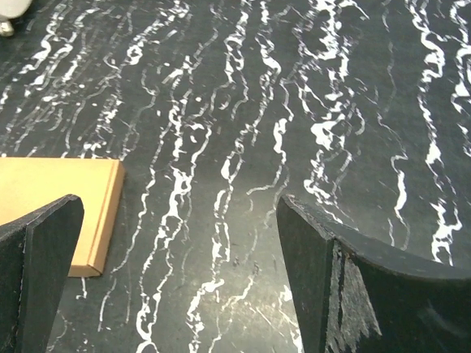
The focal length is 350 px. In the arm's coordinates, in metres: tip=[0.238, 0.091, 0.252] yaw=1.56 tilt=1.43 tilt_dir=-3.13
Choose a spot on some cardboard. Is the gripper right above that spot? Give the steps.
Cardboard: pixel (9, 186)
Spot straight below the gripper: (225, 306)
Gap right in the picture ≈ -0.254 m
Gap up in the picture ≈ 0.139 m
Picture right, in the arm's axes = (cos(yaw), sin(yaw)) = (cos(1.56), sin(1.56)) = (0.011, 1.000)
Picture up, in the arm's axes = (-sin(yaw), cos(yaw)) = (-1.000, 0.011)
Move = gap right * picture right + gap up * picture up = -0.254 * (0.011, 1.000) + 0.139 * (-1.000, 0.011) = (-0.142, -0.252) m
Goal = tip + move = (0.238, 0.091) + (-0.142, -0.252) = (0.096, -0.161) m
Distance to move = sqrt((-0.142)^2 + (-0.252)^2) = 0.289 m
Lined up (within 0.02 m)? 0.289 >= 0.02, so no
